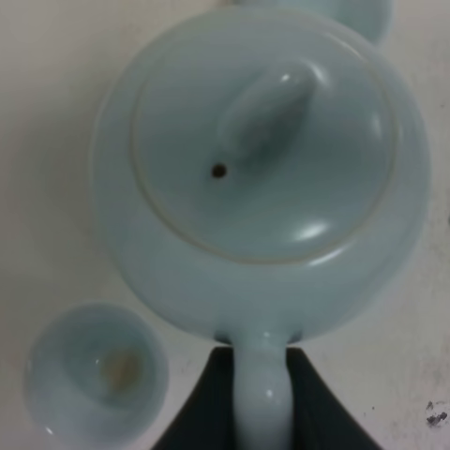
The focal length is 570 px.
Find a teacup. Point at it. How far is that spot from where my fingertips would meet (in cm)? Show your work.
Where the fingertips would meet: at (261, 367), depth ≈ 12.4 cm
Teacup: at (95, 375), depth ≈ 24.8 cm
Ahead = object depth − fingertip depth = 24.8 − 12.4 = 12.4 cm
Right of the fingertips ≈ -6.9 cm
Down from the fingertips ≈ 3.3 cm
Straight-line distance = √(ahead² + right² + down²) = √(12.4² + (-6.9)² + 3.3²) = 14.6 cm
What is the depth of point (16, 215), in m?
0.277
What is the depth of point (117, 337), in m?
0.243
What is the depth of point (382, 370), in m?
0.255
